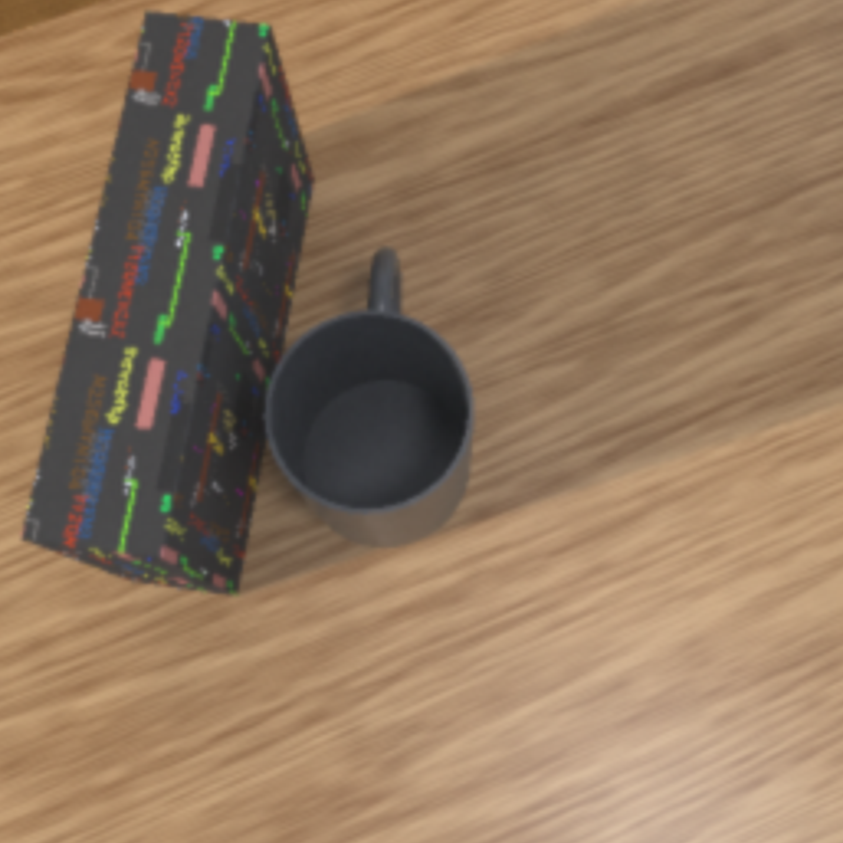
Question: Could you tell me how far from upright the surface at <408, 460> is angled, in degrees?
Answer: 90 degrees

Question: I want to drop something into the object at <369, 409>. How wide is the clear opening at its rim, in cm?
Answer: 7.4 cm

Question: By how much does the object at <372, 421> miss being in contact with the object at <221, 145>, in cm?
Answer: 1.6 cm

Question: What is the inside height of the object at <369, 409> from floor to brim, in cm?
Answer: 9.6 cm

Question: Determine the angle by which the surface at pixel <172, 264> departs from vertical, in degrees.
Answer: 90 degrees

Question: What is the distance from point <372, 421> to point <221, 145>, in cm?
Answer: 16.0 cm

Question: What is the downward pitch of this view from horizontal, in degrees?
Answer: 77 degrees

